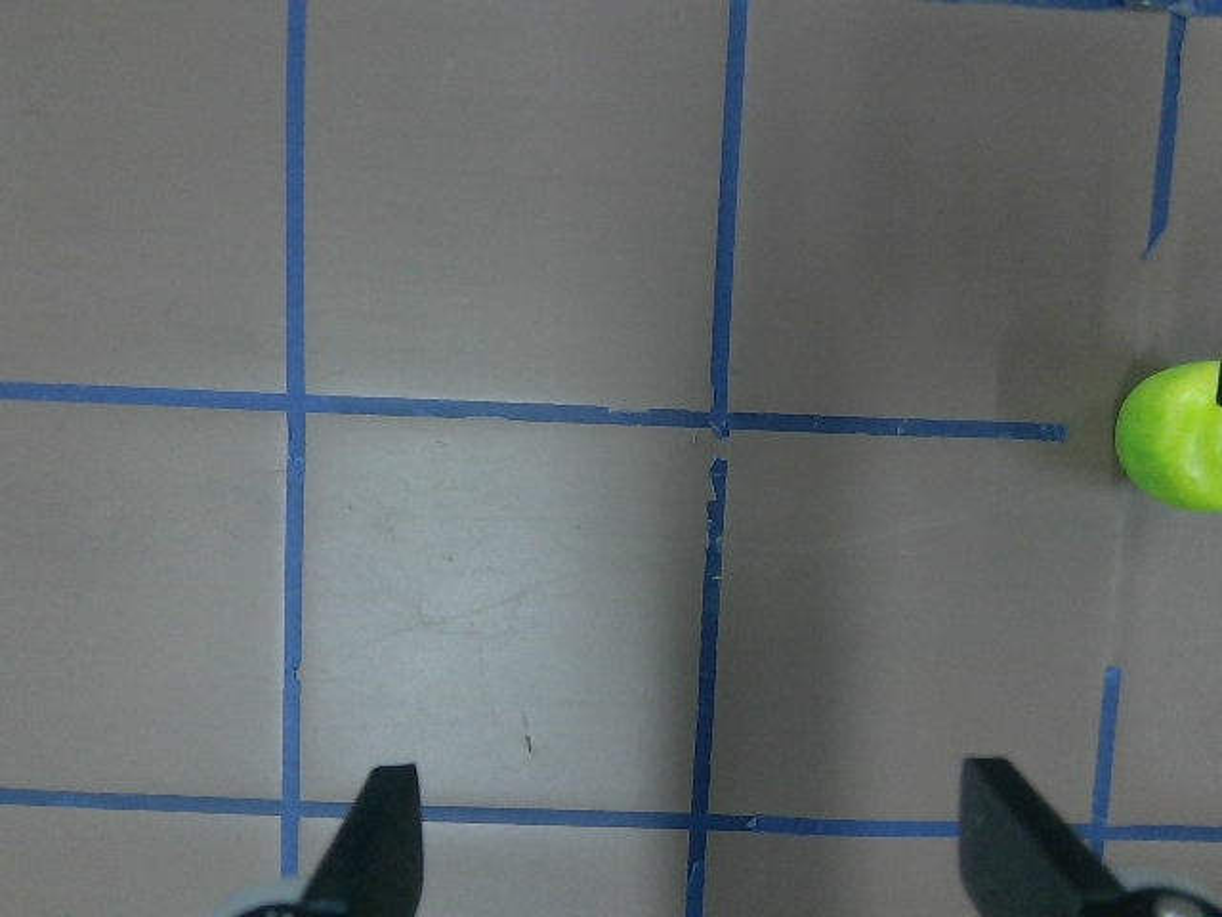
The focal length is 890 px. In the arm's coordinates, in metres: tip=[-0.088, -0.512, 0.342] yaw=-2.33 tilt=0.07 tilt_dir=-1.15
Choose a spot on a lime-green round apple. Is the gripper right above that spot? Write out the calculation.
Lime-green round apple: pixel (1169, 425)
Where the gripper would land: (627, 532)
Offset right in the image ≈ 0.277 m
Offset up in the image ≈ 0.055 m
Image right, in the arm's axes = (cos(yaw), sin(yaw)) = (cos(-2.33), sin(-2.33)) = (-0.688, -0.725)
Image up, in the arm's axes = (-sin(yaw), cos(yaw)) = (0.725, -0.688)
Move = offset right * image right + offset up * image up = 0.277 * (-0.688, -0.725) + 0.055 * (0.725, -0.688) = (-0.151, -0.239) m
Target = tip + move = (-0.088, -0.512) + (-0.151, -0.239) = (-0.239, -0.751) m
Length of the move = sqrt((-0.151)^2 + (-0.239)^2) = 0.283 m
Lined up (within 0.02 m)? 0.283 >= 0.02, so no
